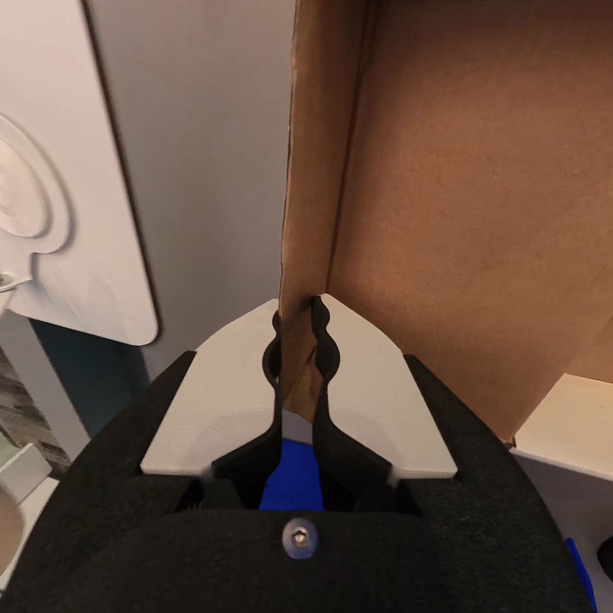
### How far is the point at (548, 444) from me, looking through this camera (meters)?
0.135 meters, roughly.

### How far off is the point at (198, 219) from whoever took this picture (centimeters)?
It's roughly 18.0 centimeters from the lens.

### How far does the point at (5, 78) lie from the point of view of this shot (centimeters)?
Roughly 16.4 centimeters from the viewpoint.

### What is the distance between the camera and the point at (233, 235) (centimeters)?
Maybe 18.0 centimeters.

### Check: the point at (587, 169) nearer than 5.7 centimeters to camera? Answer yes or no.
no

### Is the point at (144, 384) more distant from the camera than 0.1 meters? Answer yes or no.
yes

